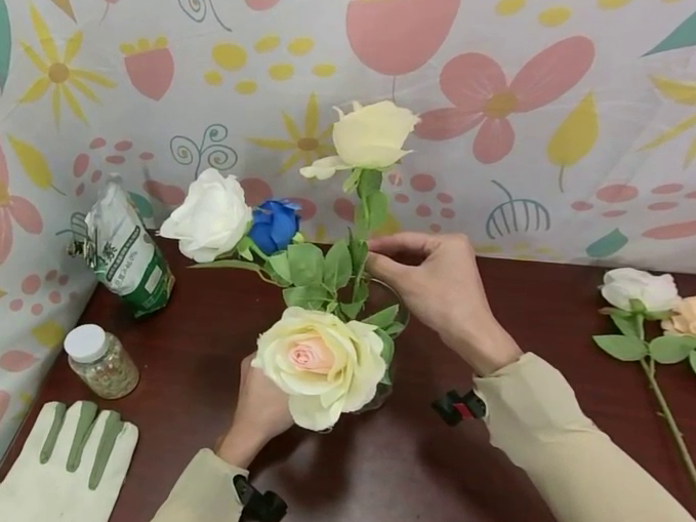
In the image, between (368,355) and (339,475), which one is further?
(339,475)

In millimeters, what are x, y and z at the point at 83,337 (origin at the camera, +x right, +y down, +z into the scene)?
(-285, 91, 480)

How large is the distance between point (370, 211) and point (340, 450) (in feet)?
0.97

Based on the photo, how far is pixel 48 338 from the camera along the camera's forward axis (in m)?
0.54

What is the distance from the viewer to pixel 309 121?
532 mm

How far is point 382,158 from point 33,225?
1.201 feet

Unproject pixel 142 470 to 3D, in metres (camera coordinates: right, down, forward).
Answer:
(-0.228, 0.263, 0.499)

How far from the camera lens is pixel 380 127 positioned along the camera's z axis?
0.40 m

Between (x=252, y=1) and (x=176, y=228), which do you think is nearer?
(x=176, y=228)

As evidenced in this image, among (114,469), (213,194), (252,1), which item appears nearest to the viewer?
(213,194)

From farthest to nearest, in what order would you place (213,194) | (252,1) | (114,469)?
(114,469), (252,1), (213,194)

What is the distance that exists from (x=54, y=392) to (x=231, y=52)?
19.33 inches

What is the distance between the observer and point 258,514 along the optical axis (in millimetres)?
446

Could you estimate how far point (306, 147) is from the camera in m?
0.57

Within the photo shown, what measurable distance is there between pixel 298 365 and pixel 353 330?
0.05 metres

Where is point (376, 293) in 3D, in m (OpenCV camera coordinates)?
(0.027, 0.036, 0.497)

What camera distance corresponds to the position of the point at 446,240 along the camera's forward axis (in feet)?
1.42

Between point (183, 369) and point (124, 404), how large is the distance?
0.09 meters

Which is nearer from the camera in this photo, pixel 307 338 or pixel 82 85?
pixel 307 338

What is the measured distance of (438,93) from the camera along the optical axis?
50.0cm

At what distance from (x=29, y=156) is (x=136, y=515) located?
444mm

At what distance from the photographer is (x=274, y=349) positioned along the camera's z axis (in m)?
0.31

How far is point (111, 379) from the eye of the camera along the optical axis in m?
0.52
